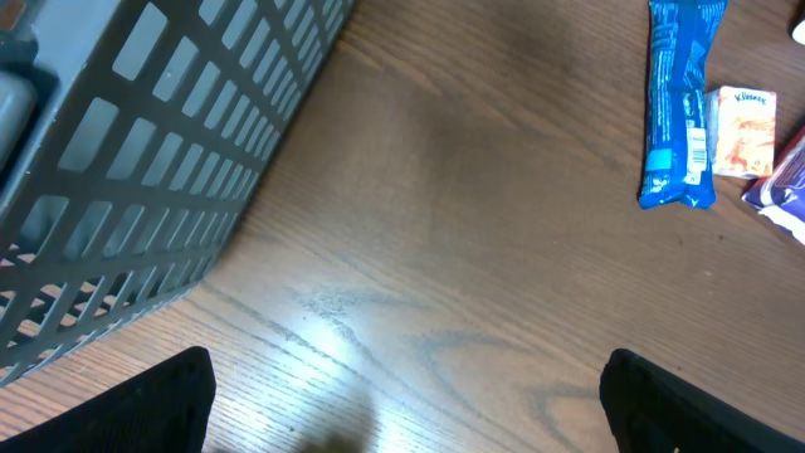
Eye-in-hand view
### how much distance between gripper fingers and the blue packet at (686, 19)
about 42.3 cm

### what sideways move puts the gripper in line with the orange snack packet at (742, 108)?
29.4 cm right

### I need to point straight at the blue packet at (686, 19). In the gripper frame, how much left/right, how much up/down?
24.9 cm right and 8.0 cm up

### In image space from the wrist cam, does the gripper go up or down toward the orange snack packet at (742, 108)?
up

